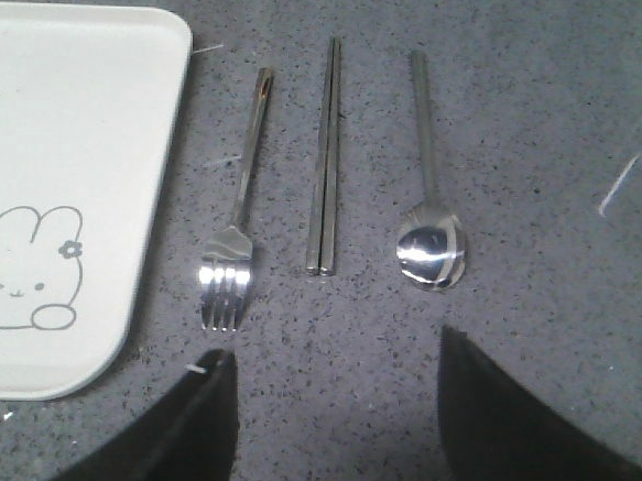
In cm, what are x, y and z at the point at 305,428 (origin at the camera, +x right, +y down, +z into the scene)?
(-0.7, 8.2, 23.9)

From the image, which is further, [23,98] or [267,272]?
[23,98]

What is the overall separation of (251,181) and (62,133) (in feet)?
0.39

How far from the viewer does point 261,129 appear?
33.3 centimetres

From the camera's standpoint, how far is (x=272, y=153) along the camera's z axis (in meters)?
0.32

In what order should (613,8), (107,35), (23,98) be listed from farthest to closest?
1. (613,8)
2. (107,35)
3. (23,98)

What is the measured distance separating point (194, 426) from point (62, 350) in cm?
19.7

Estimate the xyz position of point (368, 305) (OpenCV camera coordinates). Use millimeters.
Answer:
(24, 32, 270)

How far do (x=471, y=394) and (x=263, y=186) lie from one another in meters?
0.23

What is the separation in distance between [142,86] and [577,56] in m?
0.29

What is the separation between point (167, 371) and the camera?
0.25 m

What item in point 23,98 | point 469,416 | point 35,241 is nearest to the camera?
point 469,416

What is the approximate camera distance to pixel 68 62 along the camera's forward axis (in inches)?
14.13

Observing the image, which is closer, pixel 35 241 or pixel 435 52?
pixel 35 241

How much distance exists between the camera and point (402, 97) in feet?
1.15

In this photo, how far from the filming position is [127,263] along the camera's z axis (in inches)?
11.01

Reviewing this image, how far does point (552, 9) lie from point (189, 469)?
0.42m

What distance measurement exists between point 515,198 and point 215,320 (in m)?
0.18

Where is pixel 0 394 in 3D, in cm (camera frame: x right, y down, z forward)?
(-13.5, 6.5, 23.4)

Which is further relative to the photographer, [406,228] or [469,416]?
[406,228]

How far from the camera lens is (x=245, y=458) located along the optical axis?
23.3 cm

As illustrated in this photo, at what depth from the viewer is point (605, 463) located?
7.0 centimetres

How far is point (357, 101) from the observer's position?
1.139 feet
